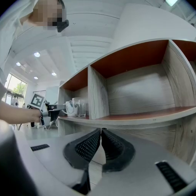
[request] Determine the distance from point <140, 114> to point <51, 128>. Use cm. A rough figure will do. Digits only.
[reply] 356
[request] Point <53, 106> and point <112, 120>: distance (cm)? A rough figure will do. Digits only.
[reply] 31
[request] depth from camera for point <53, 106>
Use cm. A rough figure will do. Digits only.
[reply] 28
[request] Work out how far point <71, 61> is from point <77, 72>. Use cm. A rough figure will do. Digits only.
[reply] 199
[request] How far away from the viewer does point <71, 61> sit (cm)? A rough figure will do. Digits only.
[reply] 170
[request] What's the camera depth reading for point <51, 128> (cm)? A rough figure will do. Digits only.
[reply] 225
